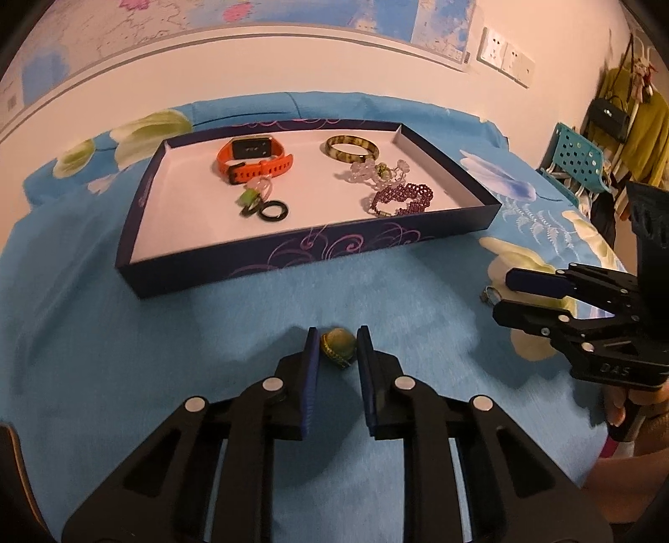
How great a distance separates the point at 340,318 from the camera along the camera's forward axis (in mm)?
141

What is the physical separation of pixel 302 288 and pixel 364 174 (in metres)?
0.14

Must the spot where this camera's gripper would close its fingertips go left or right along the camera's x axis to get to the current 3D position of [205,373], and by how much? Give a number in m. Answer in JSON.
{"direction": "left", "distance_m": 0.064}

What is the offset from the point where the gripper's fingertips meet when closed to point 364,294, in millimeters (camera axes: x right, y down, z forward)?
(17, -20, 23)

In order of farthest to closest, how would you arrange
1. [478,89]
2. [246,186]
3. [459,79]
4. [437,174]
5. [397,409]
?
1. [478,89]
2. [459,79]
3. [437,174]
4. [246,186]
5. [397,409]

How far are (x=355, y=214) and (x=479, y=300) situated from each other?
0.12 m

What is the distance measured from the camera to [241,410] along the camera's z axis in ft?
0.21

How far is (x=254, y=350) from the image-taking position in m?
0.12

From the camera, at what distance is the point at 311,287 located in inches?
5.94

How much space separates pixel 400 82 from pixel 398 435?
0.48 metres

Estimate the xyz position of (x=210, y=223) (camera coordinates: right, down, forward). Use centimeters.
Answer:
(-9.3, -3.4, 17.2)

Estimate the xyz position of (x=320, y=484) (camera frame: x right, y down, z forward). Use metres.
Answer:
(-0.007, 0.094, 0.083)

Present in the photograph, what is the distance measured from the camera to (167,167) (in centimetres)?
20.9

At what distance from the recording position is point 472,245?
0.20 meters

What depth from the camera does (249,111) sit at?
28.5 centimetres

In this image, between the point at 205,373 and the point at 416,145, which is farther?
the point at 416,145

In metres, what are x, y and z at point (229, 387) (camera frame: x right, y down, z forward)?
(-0.051, 0.057, 0.106)

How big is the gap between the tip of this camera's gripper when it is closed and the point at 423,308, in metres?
0.06

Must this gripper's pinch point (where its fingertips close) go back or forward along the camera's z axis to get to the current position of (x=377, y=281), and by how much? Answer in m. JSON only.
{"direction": "forward", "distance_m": 0.031}

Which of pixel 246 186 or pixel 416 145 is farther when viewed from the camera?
pixel 416 145

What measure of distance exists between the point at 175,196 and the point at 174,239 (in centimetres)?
5.7

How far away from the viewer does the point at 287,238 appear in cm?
13.6

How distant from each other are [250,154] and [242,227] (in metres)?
0.11

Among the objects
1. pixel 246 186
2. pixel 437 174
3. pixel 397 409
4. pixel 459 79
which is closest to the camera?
pixel 397 409

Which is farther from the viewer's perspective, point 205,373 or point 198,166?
point 198,166

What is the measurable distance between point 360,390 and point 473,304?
0.10 meters

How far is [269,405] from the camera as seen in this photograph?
0.234 ft
